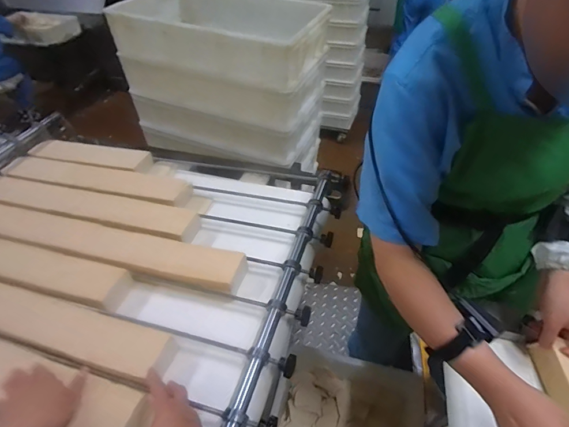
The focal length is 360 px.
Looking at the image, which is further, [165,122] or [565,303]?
[165,122]

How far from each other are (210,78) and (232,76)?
8.4 cm

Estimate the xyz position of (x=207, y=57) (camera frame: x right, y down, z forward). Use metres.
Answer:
(-0.240, -0.490, 1.118)

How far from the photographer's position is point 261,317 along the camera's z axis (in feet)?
2.196

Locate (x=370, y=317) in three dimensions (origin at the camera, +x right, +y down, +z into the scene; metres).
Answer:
(0.267, 0.321, 1.098)

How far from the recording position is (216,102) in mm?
1280

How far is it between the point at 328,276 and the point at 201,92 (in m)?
1.216

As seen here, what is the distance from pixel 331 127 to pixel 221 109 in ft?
5.004

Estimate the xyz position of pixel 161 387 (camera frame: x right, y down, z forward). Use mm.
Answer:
(-182, 258, 540)

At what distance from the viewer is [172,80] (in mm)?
1241

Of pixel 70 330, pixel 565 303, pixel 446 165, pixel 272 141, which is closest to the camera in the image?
pixel 446 165

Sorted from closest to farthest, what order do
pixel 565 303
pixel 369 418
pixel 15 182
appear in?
pixel 565 303 → pixel 15 182 → pixel 369 418

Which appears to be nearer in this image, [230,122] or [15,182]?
[15,182]

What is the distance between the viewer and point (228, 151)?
1355 mm

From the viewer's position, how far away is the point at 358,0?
2305 mm

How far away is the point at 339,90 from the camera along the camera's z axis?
259.2 centimetres

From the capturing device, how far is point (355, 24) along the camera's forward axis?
2375mm

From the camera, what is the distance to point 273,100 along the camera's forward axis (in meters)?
1.169

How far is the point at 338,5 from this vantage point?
2.297 meters

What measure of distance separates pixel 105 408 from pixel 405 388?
865mm

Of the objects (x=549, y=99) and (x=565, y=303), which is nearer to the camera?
(x=549, y=99)

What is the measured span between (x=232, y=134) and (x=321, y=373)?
2.919 ft

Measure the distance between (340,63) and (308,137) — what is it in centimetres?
136.2
